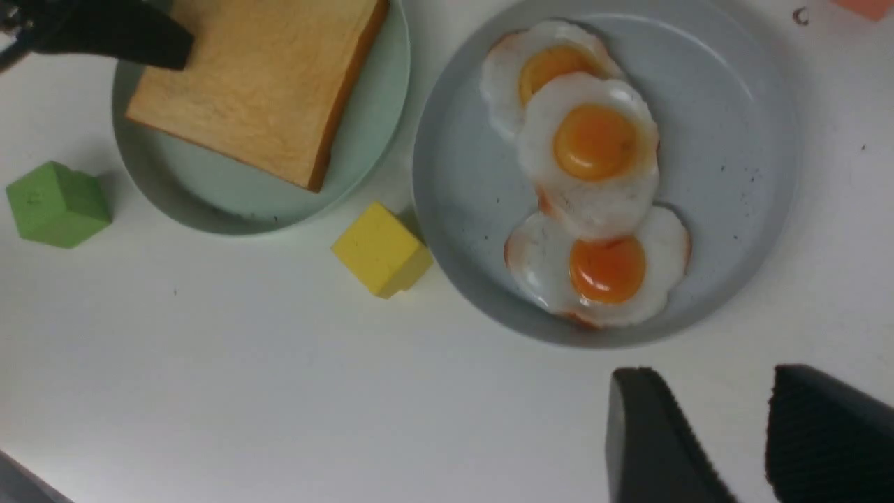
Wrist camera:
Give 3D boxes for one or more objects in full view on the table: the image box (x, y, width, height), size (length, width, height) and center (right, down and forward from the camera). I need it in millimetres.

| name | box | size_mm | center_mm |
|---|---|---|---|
| yellow cube | [331, 202, 101, 96] | [39, 35, 33] | [-30, 2, 334] |
| green cube | [6, 161, 106, 88] | [41, 38, 36] | [-228, -26, 387] |

